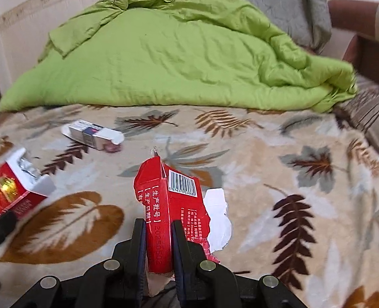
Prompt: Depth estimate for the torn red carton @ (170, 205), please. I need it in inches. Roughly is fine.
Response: 5 in

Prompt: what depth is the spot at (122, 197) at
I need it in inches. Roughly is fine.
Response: 10 in

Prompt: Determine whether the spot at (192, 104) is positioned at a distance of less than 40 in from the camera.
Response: Yes

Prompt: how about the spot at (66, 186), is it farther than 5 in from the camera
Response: Yes

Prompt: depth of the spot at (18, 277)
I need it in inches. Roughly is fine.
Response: 5 in

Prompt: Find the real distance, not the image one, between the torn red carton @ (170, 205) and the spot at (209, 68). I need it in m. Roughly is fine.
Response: 0.55 m

